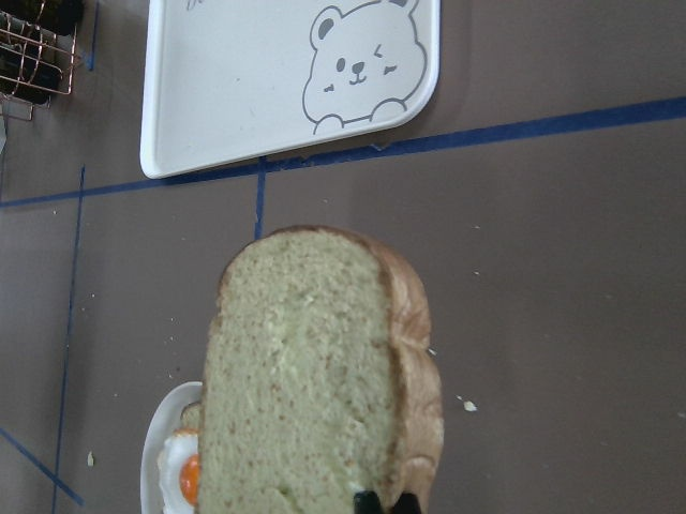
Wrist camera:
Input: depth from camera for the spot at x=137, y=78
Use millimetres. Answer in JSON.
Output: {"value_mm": 609}
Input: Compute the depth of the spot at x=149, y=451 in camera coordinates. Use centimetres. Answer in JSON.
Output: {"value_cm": 48}
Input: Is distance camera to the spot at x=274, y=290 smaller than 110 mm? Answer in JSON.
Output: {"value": false}
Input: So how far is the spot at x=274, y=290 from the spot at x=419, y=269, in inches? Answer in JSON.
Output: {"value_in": 7}
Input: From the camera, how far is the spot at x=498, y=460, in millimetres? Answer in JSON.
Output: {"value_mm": 276}
